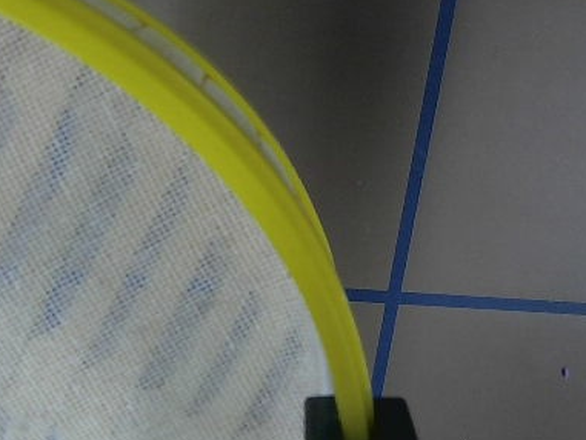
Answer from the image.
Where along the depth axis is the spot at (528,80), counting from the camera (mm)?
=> 471 millimeters.
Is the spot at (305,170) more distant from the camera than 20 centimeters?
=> Yes.
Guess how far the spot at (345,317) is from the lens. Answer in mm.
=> 138 millimeters.
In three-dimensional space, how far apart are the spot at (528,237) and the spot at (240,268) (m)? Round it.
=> 0.40 meters.
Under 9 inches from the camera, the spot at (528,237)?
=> No.
